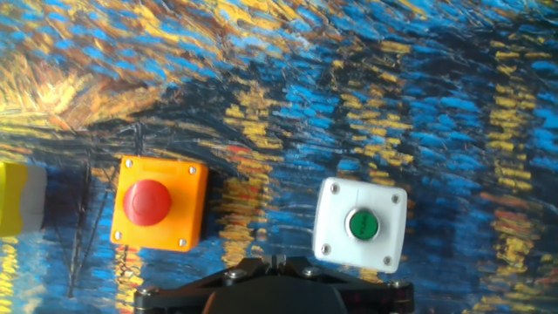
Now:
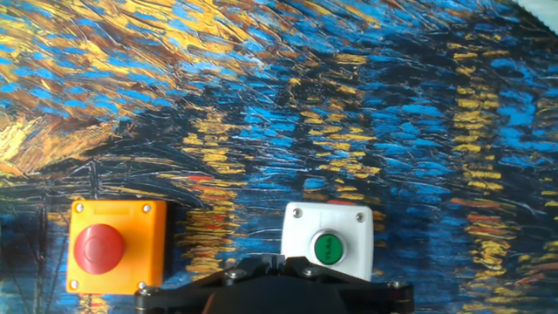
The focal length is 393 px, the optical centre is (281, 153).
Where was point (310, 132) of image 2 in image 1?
[349, 114]
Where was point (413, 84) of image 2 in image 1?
[454, 77]
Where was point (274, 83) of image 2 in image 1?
[317, 64]
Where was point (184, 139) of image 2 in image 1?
[226, 110]
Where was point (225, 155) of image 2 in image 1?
[264, 130]
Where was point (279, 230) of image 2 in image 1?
[310, 206]
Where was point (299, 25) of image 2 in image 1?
[347, 9]
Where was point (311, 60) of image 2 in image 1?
[356, 45]
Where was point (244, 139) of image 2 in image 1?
[284, 116]
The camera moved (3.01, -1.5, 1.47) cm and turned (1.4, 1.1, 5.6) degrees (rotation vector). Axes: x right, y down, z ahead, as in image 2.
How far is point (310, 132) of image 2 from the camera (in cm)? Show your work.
Match in image 1: (349, 114)
Lens distortion: small
With the camera's turn undone = (349, 114) rotated by (-1.4, -1.1, -5.6) degrees = (337, 118)
Parallax in x = 337 − 310 = 27 px
Pixels from centre = 337 − 281 = 56 px
Depth = (focal length × move right − pixels from centre × move ahead) / parallax = (393 × 3.01 − 56 × 1.47) / 27 = (1182.93 − 82.32) / 27 = 1100.61 / 27 = 40.8 cm
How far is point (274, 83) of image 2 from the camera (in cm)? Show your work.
Match in image 1: (317, 64)
Lens distortion: small
With the camera's turn undone = (317, 64) rotated by (-1.4, -1.1, -5.6) degrees = (301, 71)
Parallax in x = 301 − 274 = 27 px
Pixels from centre = 301 − 281 = 20 px
Depth = (focal length × move right − pixels from centre × move ahead) / parallax = (393 × 3.01 − 20 × 1.47) / 27 = (1182.93 − 29.4) / 27 = 1153.53 / 27 = 42.7 cm
